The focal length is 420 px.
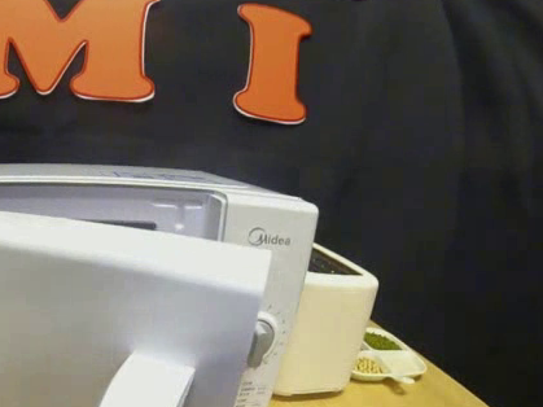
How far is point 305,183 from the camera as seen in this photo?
89.1 centimetres

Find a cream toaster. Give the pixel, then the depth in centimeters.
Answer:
(328, 322), 43.0 centimeters

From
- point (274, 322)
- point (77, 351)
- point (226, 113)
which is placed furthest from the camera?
point (226, 113)

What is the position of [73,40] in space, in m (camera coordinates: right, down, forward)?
(-0.305, -0.358, 0.660)

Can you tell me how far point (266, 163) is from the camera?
849 mm

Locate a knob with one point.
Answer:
(261,341)

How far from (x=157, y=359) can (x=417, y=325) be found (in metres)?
1.045

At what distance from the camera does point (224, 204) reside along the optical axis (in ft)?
0.949

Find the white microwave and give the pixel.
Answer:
(222, 224)

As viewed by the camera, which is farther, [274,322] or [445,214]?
[445,214]

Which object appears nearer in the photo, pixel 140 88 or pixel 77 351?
pixel 77 351

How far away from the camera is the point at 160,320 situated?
0.116 meters

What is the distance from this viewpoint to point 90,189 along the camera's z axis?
0.843ft

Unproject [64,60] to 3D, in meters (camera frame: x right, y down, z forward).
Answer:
(-0.324, -0.314, 0.658)

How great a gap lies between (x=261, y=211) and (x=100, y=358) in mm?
196

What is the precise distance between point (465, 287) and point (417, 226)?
0.211m

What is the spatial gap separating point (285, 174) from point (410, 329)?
0.552 m

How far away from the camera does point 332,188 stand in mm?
922

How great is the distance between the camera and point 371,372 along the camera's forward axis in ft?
1.687

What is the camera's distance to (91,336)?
0.380ft

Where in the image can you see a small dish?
[388, 360]
